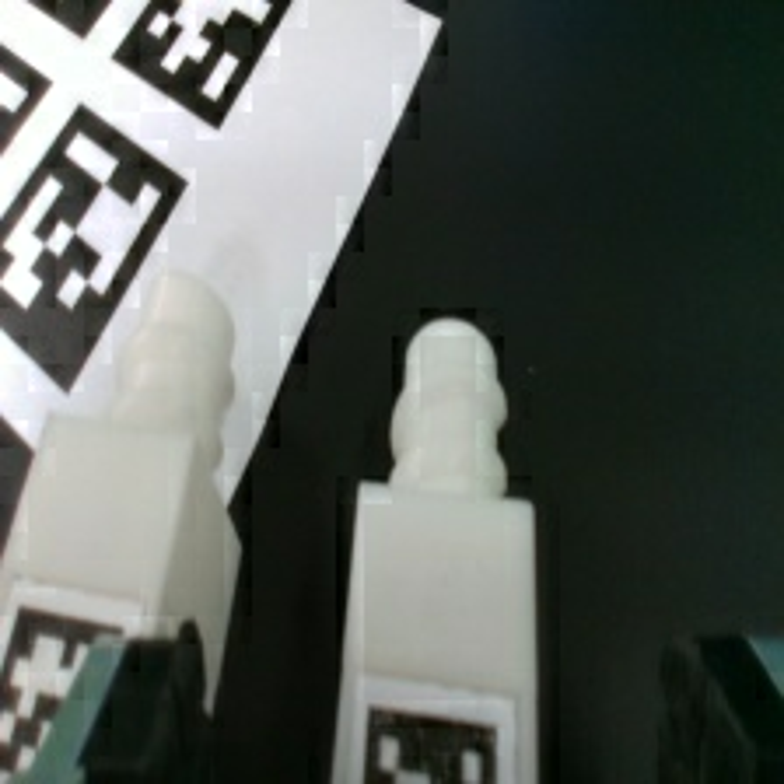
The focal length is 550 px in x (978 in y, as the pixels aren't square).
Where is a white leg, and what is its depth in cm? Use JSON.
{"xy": [442, 561], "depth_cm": 8.8}
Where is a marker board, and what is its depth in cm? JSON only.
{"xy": [176, 141], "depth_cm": 17.0}
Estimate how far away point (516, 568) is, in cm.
8.7
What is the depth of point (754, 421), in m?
0.129
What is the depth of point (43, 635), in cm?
9.1
